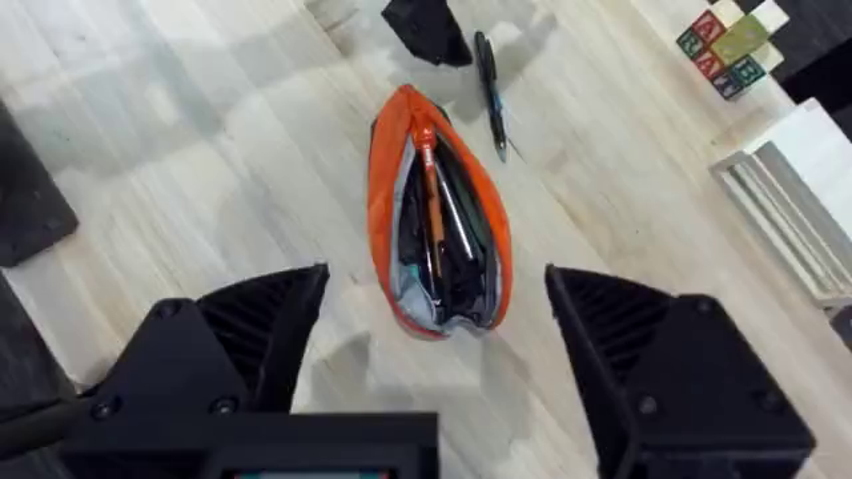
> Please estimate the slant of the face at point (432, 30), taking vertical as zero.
46 degrees.
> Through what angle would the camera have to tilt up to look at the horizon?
77 degrees.
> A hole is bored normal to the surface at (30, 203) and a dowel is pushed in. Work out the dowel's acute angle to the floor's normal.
9 degrees.
